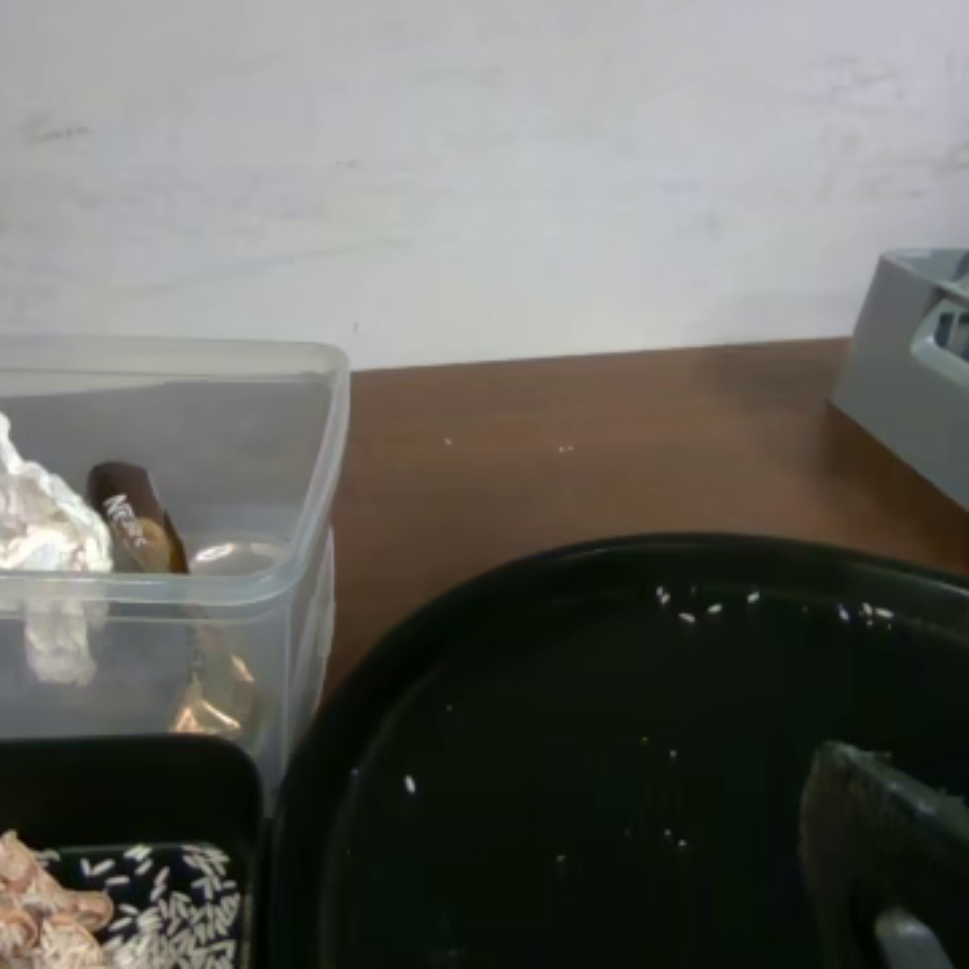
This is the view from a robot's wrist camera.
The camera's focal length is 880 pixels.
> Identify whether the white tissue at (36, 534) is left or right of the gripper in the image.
The white tissue at (36, 534)? left.
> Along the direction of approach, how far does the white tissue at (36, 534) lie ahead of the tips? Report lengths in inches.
That'd be 9.2 inches.
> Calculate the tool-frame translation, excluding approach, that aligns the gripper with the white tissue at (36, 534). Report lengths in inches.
Go 5.4 inches left and 3.9 inches down.
